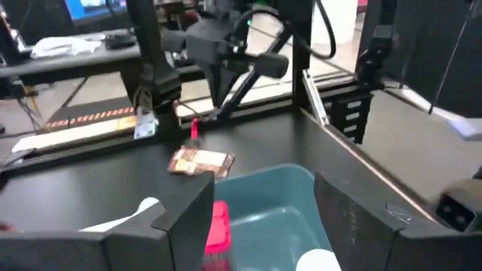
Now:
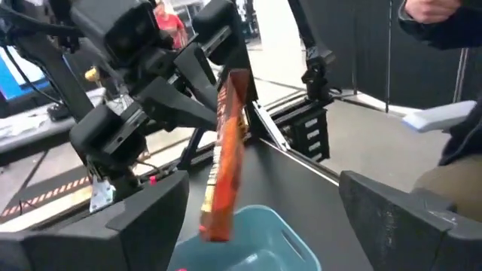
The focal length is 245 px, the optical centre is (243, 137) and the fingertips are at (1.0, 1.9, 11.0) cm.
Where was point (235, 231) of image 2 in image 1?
[269, 183]
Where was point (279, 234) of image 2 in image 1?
[310, 194]
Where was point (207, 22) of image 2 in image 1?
out of view
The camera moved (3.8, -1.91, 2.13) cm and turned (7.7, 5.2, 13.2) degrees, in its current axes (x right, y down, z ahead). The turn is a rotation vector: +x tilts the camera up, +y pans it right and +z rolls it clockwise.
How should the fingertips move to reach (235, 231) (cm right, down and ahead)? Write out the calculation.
In image 1: (269, 183)
Lens distortion: small
Without the rotation = (269, 183) rotated by (-7.7, -5.2, -13.2) degrees = (261, 213)
Shift in x = 261 - 235 = 26 px
Pixels from centre = 261 - 243 = 18 px
Depth = (focal length * move right - pixels from centre * move ahead) / shift = (245 * 3.8 - 18 * 2.13) / 26 = (931 - 38.34) / 26 = 892.66 / 26 = 34.3 cm
Right of the camera = (x - centre x) * depth / focal length = (235 - 243) * 34.3 / 245 = -1.1 cm
Down from the camera = (y - centre y) * depth / focal length = (231 - 137) * 34.3 / 245 = 13.2 cm
From the fingertips = (right, down, depth) - fingertips = (-1.1, 13.2, 34.3) - (1.0, 1.9, 11.0) = (-2.1, 11.3, 23.3) cm
If I closed now, would that point be between the fingertips? no
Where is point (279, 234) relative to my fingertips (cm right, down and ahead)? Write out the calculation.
In image 1: (310, 194)
Lens distortion: small
Without the rotation = (310, 194) rotated by (-7.7, -5.2, -13.2) degrees = (304, 213)
Shift in x = 304 - 279 = 25 px
Pixels from centre = 304 - 243 = 61 px
Depth = (focal length * move right - pixels from centre * move ahead) / shift = (245 * 3.8 - 61 * 2.13) / 25 = (931 - 129.93) / 25 = 801.07 / 25 = 32.0 cm
Right of the camera: about 4.8 cm
Down from the camera: about 12.8 cm
From the fingertips = (right, down, depth) - fingertips = (4.8, 12.8, 32.0) - (1.0, 1.9, 11.0) = (3.8, 10.9, 21.0) cm
If I closed now, would that point be between the fingertips? no
